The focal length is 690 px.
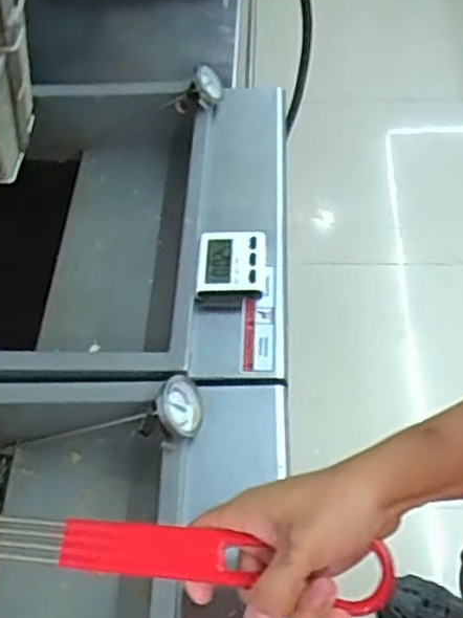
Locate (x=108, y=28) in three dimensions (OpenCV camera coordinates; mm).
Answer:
(-198, -451, 1088)

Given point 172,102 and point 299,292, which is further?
point 299,292

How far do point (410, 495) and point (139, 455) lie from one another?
311mm

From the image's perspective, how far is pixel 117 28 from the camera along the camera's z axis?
1089 millimetres

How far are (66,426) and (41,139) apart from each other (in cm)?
43.5

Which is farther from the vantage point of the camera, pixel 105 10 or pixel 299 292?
pixel 299 292

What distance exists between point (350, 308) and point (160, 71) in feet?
2.878

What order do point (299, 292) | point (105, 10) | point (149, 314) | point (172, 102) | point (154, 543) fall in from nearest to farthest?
point (154, 543), point (149, 314), point (172, 102), point (105, 10), point (299, 292)

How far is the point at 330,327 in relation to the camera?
71.30 inches

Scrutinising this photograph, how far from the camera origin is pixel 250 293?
65.6cm

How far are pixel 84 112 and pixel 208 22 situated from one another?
0.279 meters

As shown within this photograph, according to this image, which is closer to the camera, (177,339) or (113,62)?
(177,339)

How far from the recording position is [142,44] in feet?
3.598

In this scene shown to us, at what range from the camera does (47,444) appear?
26.66 inches

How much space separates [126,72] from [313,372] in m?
1.009

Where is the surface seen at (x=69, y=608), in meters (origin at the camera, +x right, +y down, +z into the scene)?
(-0.133, 0.245, 0.587)

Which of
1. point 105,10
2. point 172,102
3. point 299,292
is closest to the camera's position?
point 172,102

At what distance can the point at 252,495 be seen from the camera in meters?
0.449

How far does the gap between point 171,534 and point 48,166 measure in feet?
2.008

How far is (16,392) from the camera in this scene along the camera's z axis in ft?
2.033

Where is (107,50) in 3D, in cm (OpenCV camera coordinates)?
(-20.4, -42.3, 111.1)

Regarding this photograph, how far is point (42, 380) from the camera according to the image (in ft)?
2.042

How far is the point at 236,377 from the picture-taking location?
621mm
